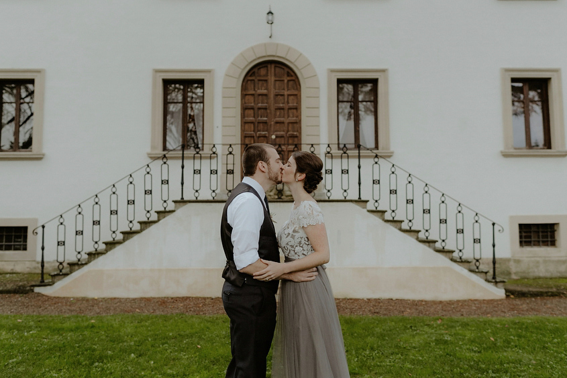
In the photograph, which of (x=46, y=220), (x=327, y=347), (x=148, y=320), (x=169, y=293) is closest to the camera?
(x=327, y=347)

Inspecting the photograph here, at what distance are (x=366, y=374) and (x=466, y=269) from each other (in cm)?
425

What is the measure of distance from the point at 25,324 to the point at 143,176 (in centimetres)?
410

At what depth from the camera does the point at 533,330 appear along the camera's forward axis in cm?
507

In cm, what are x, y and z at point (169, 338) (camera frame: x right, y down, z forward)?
(-134, 176, 471)

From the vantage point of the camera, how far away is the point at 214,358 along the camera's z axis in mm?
4073

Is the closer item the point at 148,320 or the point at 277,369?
the point at 277,369

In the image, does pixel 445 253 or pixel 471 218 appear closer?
pixel 445 253

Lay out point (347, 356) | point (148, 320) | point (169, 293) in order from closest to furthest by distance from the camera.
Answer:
1. point (347, 356)
2. point (148, 320)
3. point (169, 293)

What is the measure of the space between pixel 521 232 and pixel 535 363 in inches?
228

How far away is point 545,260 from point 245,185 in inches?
343

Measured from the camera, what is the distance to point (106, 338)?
4653mm

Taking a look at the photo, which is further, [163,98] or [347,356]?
[163,98]

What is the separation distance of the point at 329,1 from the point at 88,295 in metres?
7.82

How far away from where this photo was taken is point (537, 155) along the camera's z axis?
9082mm

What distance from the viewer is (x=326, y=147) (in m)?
8.89

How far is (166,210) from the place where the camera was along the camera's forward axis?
7801mm

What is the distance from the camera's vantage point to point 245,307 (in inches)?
101

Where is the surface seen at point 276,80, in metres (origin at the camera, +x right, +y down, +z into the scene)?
(-0.17, -2.46, 9.18)

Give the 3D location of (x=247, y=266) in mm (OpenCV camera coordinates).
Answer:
(-224, 477, 2484)

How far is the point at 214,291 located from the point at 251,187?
4983mm

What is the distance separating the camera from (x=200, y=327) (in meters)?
5.11

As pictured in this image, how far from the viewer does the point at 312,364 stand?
8.76ft
